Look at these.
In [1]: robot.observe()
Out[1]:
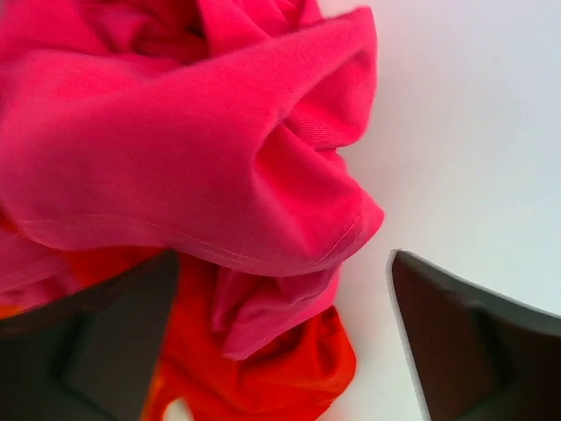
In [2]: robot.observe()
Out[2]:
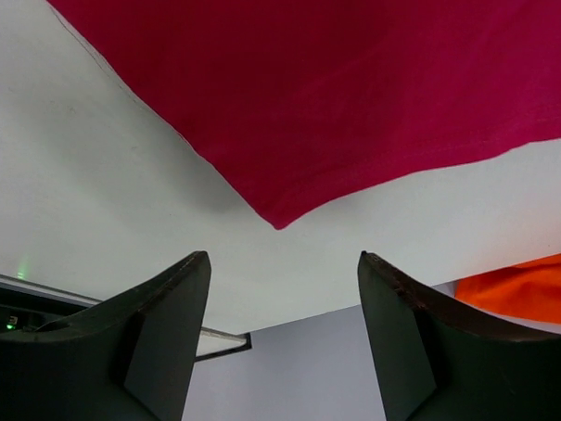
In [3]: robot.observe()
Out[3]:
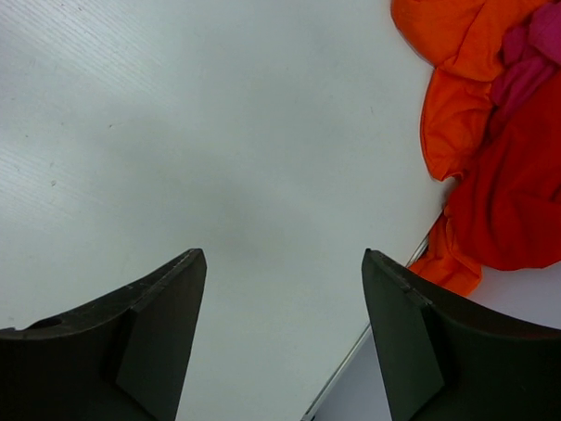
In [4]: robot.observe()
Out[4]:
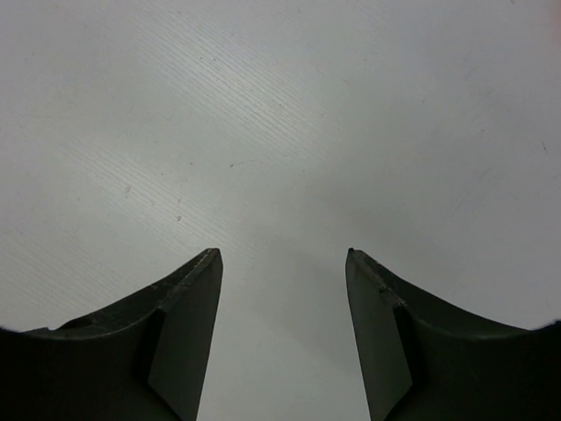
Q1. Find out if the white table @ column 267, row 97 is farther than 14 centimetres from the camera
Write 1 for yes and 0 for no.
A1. 1

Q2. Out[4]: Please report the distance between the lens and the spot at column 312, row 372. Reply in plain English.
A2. Looks like 34.0 centimetres.

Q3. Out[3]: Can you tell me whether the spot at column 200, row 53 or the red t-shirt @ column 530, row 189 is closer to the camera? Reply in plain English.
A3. The spot at column 200, row 53, it seems.

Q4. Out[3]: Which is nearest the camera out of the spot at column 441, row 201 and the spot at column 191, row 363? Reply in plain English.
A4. The spot at column 191, row 363, by the look of it.

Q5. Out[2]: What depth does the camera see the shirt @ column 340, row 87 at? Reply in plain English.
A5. Roughly 10.7 centimetres from the viewpoint.

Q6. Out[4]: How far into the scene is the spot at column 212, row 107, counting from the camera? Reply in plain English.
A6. Close to 31.4 centimetres.

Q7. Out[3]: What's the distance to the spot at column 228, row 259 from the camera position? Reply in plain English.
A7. I'd estimate 38.7 centimetres.

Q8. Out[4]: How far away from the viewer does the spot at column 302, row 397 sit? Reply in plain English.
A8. It's about 34.4 centimetres away.

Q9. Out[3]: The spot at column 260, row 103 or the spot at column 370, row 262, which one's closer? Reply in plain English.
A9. It looks like the spot at column 370, row 262 is nearer.

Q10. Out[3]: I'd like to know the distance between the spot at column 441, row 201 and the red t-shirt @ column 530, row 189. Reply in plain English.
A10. Approximately 10.5 centimetres.

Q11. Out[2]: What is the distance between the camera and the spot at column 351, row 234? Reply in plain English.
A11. Roughly 21.0 centimetres from the viewpoint.

